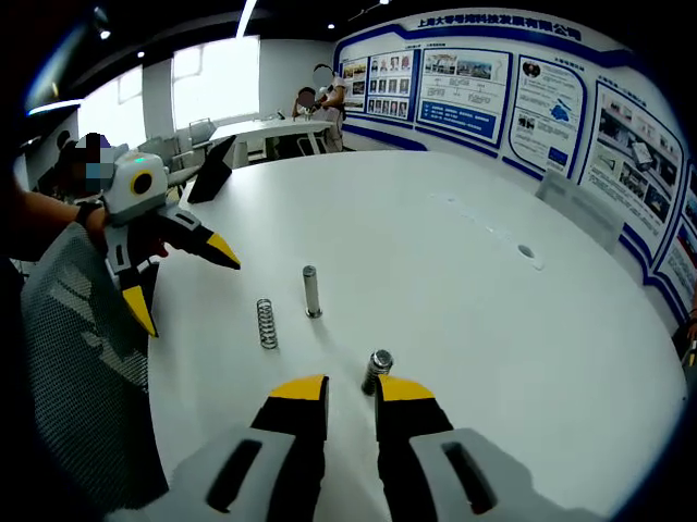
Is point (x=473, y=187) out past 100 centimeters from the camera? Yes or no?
no
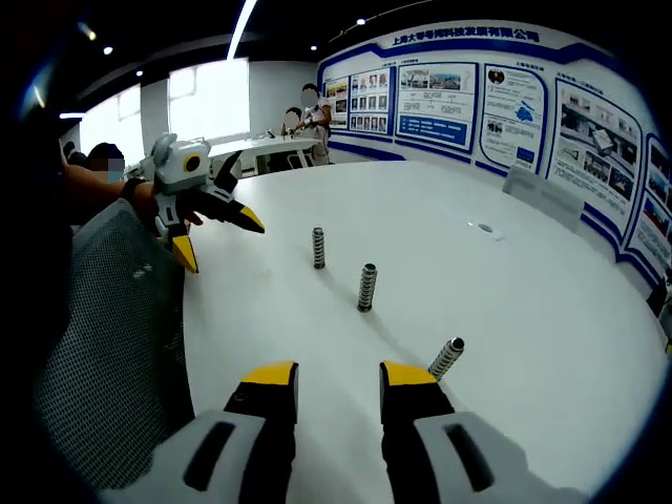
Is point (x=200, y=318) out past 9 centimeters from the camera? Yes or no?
yes
